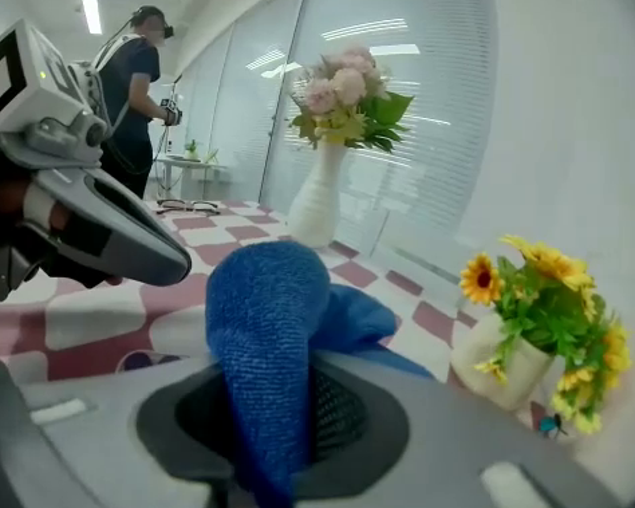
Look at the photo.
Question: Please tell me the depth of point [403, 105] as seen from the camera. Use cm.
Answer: ~26.9 cm.

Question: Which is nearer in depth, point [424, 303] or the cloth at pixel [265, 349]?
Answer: The cloth at pixel [265, 349].

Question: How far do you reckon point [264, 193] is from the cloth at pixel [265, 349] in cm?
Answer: ~129.0 cm.

